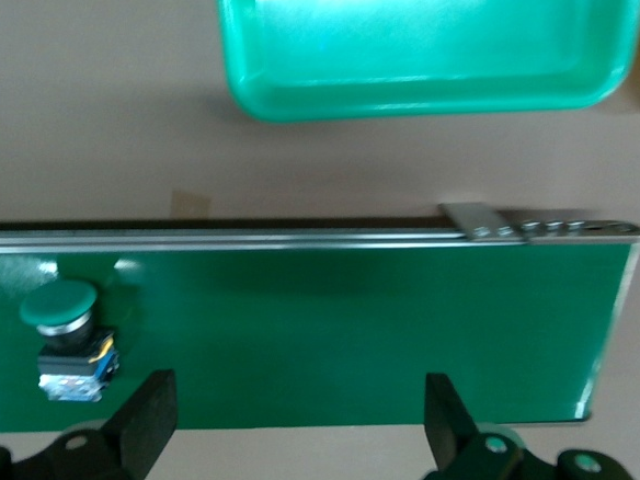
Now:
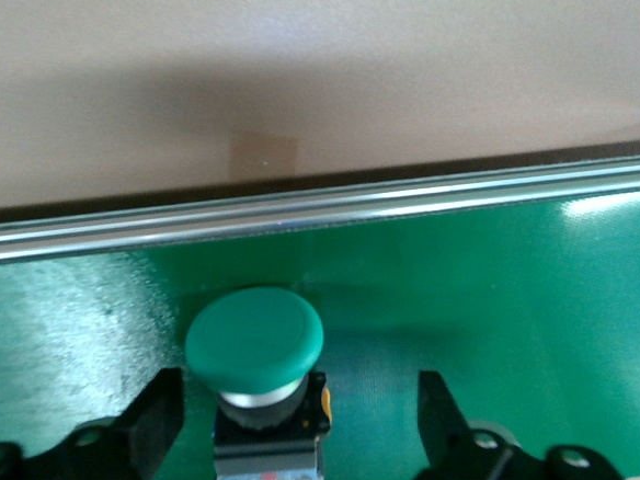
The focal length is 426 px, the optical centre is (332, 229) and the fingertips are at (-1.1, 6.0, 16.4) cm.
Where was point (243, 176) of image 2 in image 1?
[179, 215]
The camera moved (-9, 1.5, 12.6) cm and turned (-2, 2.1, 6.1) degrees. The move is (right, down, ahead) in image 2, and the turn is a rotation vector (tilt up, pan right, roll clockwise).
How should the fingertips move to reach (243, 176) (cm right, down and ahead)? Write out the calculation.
Same point in image 1: (179, 215)
Lens distortion: small
With the camera's turn undone = (179, 215) rotated by (2, -2.1, -6.1) degrees = (160, 217)
Parallax in x = 160 − 243 = -83 px
Pixels from centre = 160 − 332 = -172 px
Depth = (focal length × move right − pixels from centre × move ahead) / parallax = (426 × (-9) − (-172) × 12.6) / (-83) = (-3834 − (-2167.2)) / (-83) = -1666.8 / (-83) = 20.1 cm
Right of the camera = (x − centre x) × depth / focal length = (243 − 332) × 20.1 / 426 = -4.2 cm
Down from the camera = (y − centre y) × depth / focal length = (176 − 229) × 20.1 / 426 = -2.5 cm
From the fingertips = (right, down, depth) − fingertips = (-4.2, -2.5, 20.1) − (-1.1, 6.0, 16.4) = (-3.1, -8.5, 3.7) cm
Between the fingers? no
